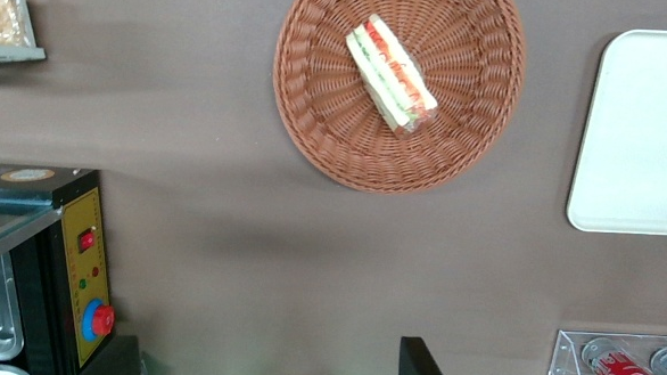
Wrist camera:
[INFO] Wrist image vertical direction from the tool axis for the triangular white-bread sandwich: up
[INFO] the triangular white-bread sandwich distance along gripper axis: 35.0cm
